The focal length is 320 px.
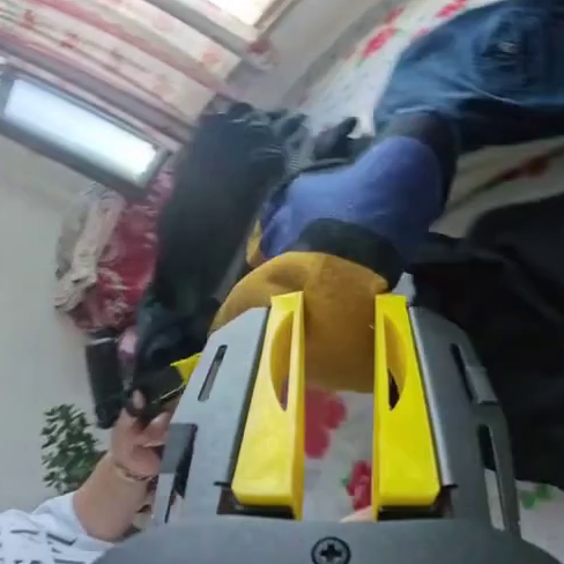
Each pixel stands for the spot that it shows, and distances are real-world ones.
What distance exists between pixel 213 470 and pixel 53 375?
5.779 feet

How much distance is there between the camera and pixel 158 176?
1.721 m

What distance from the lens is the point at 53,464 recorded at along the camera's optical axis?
3.186 feet

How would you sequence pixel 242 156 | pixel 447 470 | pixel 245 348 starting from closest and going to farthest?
pixel 447 470 → pixel 245 348 → pixel 242 156

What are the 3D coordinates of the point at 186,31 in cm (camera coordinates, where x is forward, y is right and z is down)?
(129.1, -49.3, -121.0)

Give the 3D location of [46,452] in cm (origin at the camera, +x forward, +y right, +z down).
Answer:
(99.3, -95.5, 64.3)

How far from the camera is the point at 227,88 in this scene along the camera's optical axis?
5.017ft

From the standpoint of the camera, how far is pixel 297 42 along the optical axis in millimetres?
1376

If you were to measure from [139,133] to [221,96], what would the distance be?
547 mm

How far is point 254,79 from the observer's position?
1513 millimetres

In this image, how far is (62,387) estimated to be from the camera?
4.484 feet

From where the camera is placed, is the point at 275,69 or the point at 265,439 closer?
the point at 265,439

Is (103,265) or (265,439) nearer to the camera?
(265,439)

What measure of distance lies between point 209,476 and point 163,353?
1.012 m

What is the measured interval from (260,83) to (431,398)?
1.816 m

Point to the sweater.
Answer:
[364, 194]

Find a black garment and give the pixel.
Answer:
(549, 316)

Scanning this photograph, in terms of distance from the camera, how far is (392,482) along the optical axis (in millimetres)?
56

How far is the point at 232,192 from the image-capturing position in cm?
54.5
